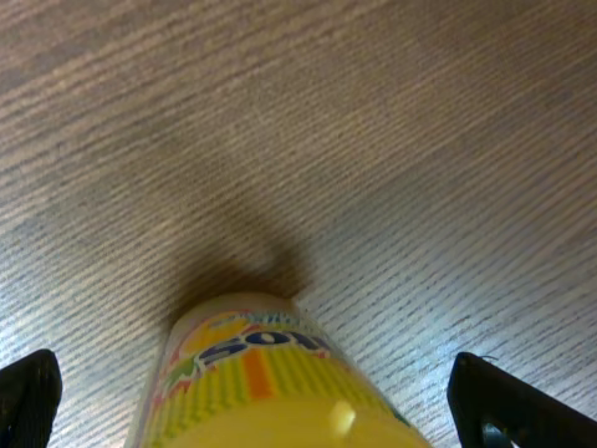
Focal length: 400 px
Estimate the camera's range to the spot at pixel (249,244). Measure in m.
0.128

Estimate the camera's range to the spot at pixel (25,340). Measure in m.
0.114

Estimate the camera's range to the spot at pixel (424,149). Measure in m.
0.140

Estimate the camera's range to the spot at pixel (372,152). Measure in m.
0.136

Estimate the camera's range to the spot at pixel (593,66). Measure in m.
0.154

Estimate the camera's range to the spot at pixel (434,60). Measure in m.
0.140

